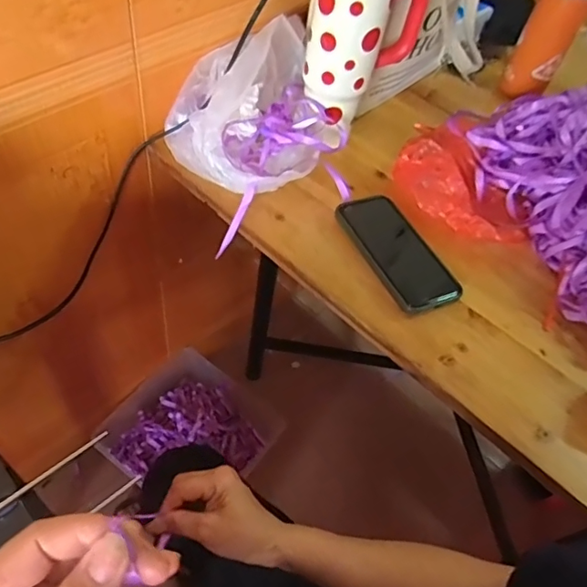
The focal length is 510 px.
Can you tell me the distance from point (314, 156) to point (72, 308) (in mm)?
480

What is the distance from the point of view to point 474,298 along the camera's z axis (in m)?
0.585

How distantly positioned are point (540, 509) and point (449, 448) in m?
0.311

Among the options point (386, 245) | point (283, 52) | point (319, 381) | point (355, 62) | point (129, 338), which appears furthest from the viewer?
point (319, 381)

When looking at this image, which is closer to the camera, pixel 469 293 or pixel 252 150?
pixel 469 293

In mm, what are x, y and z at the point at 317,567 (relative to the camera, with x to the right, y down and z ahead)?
(21, 244, 448)

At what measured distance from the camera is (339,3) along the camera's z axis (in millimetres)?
571

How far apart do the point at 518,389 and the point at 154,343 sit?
753 millimetres

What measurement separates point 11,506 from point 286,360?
39.11 inches

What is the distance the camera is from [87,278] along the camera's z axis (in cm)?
81.5

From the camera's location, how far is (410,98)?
0.852 metres

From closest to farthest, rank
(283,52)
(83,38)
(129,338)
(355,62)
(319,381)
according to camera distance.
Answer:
(83,38), (355,62), (283,52), (129,338), (319,381)

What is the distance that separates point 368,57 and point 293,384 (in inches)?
34.20

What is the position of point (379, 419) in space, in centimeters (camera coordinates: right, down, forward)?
(20.4, 30.3, 123.5)

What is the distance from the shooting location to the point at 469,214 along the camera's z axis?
636 mm

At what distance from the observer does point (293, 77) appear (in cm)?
73.1

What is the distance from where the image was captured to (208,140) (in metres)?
0.602

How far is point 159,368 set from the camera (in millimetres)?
1121

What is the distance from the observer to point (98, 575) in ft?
0.651

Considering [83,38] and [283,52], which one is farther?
[283,52]

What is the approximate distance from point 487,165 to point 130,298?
630 mm

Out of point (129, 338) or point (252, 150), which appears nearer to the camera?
point (252, 150)

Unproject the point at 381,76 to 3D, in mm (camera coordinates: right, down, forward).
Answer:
(124, -311, 765)
